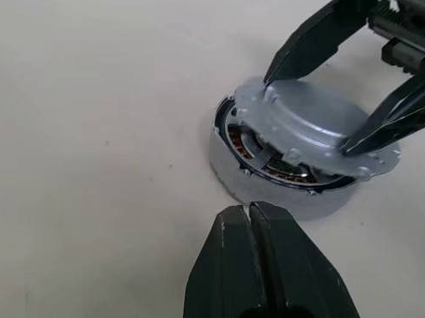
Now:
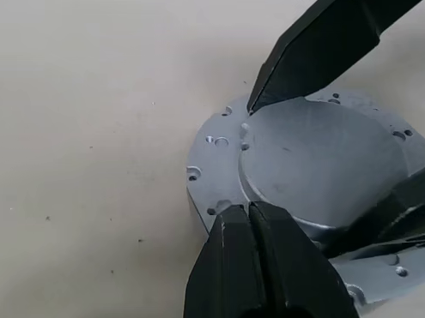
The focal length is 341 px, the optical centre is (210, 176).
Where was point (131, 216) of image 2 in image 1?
[160, 138]
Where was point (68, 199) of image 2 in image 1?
[116, 122]
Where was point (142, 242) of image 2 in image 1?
[166, 153]
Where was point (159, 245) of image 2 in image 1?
[177, 157]
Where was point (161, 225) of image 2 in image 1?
[180, 147]
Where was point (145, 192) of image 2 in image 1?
[171, 126]
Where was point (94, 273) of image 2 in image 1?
[132, 165]
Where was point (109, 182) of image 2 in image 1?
[146, 117]
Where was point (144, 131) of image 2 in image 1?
[173, 91]
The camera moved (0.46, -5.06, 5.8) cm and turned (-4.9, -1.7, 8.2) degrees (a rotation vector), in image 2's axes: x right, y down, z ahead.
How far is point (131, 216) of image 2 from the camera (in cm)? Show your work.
In image 1: (160, 138)
Lens distortion: small
Corrected for the turn = (160, 138) rotated by (4.9, 1.7, -8.2) degrees = (163, 115)
Shift in y = 115 - 216 = -101 px
Pixels from centre = 115 - 176 = -61 px
Depth = (focal length · move down - pixels from centre · move ahead) / shift = (341 · (-5.06) - (-61) · 5.8) / (-101) = (-1725.46 - (-353.8)) / (-101) = -1371.66 / (-101) = 13.6 cm
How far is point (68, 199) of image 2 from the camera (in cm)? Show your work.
In image 1: (116, 122)
Lens distortion: small
Corrected for the turn = (116, 122) rotated by (4.9, 1.7, -8.2) degrees = (117, 106)
Shift in y = 106 - 199 = -93 px
Pixels from centre = 106 - 176 = -70 px
Depth = (focal length · move down - pixels from centre · move ahead) / shift = (341 · (-5.06) - (-70) · 5.8) / (-93) = (-1725.46 - (-406)) / (-93) = -1319.46 / (-93) = 14.2 cm
